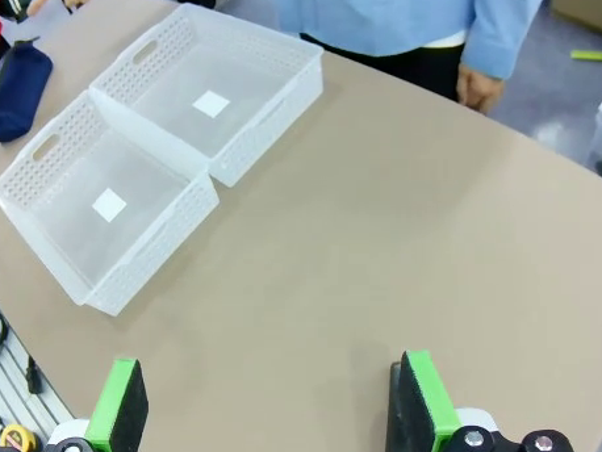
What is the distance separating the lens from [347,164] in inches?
22.64

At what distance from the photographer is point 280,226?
553 millimetres

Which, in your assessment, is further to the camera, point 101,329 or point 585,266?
point 101,329

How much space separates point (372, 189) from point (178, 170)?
0.825 feet

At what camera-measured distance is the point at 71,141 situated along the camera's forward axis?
0.659m

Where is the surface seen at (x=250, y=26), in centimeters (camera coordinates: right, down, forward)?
(-6.9, -28.4, 63.9)

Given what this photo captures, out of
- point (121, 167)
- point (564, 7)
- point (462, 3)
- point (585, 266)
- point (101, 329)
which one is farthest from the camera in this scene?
point (564, 7)

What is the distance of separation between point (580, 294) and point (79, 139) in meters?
0.704

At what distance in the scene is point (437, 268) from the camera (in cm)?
49.1

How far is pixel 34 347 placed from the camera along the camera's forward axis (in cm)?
53.6

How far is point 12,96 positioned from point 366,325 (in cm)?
71.6

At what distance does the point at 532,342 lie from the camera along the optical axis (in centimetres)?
43.1

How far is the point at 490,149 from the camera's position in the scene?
54.7 cm

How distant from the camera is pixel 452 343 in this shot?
0.449 metres

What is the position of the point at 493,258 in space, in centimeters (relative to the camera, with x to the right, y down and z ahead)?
(20.6, 3.4, 48.3)

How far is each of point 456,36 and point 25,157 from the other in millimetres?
660

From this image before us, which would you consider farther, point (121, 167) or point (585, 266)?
point (121, 167)

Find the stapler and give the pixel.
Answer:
[396,443]
